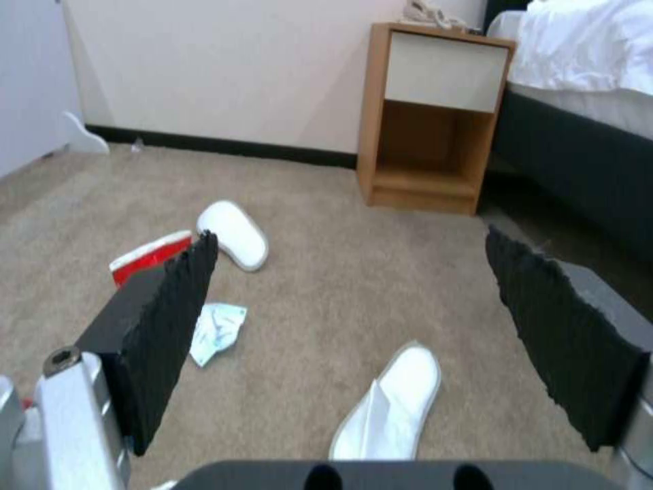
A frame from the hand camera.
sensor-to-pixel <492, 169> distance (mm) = 1424
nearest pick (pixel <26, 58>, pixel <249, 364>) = pixel <249, 364>
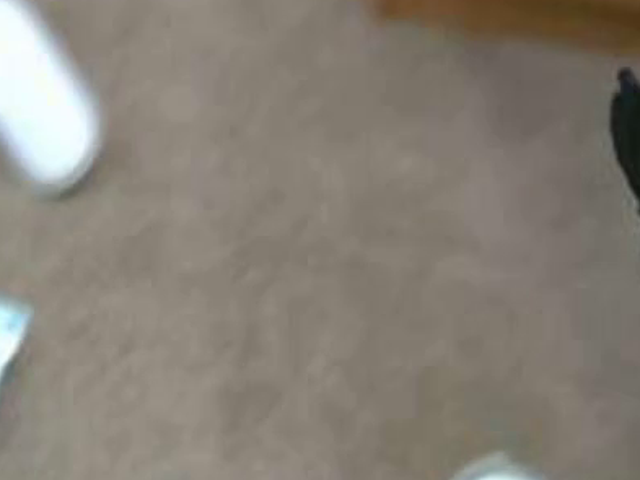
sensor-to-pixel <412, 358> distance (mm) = 641
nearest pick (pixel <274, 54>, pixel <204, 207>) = pixel <204, 207>
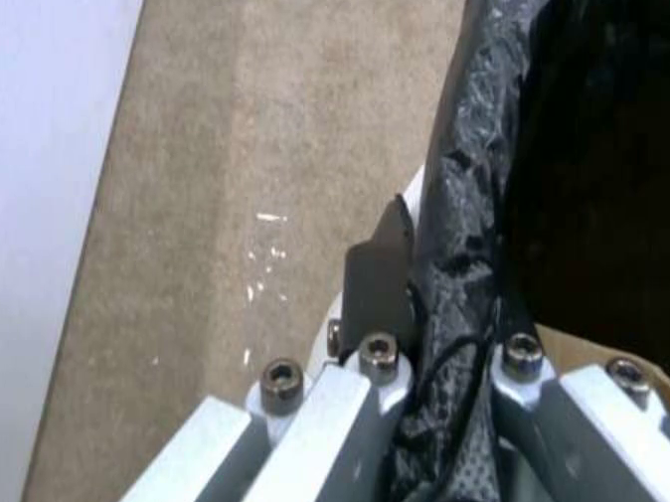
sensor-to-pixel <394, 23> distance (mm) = 716
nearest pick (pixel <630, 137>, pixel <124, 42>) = pixel <630, 137>
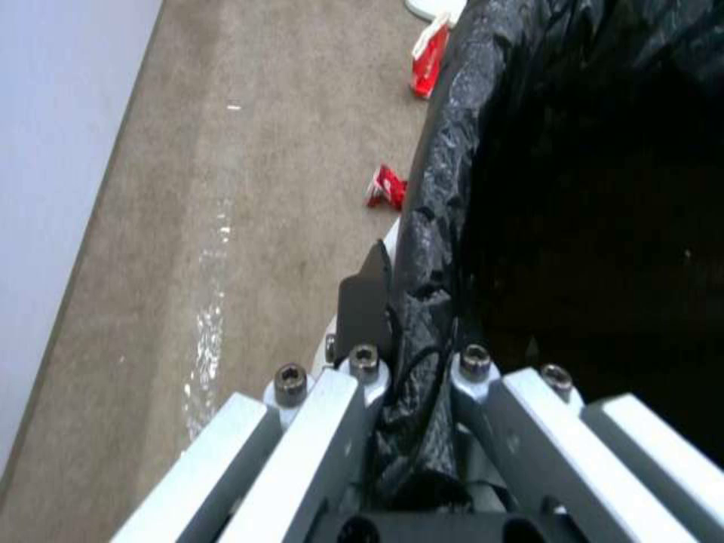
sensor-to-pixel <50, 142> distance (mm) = 497
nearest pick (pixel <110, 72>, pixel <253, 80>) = pixel <110, 72>
